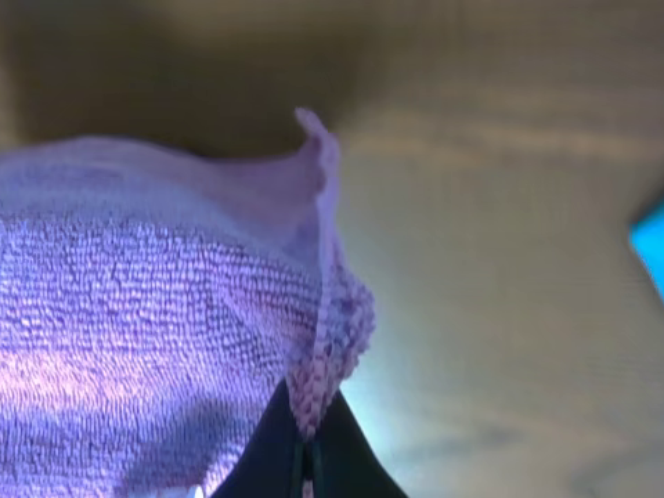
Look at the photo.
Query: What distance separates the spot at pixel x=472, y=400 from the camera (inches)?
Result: Approx. 12.1 inches
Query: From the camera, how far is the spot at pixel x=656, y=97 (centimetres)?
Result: Approx. 27.0 centimetres
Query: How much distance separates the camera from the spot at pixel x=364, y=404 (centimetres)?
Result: Approx. 31.7 centimetres
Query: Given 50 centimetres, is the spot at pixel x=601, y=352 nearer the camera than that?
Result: Yep
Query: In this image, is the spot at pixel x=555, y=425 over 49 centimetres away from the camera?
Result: Nope
